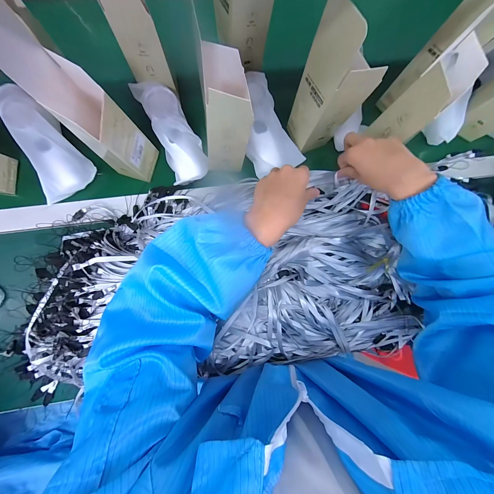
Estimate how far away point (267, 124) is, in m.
0.385
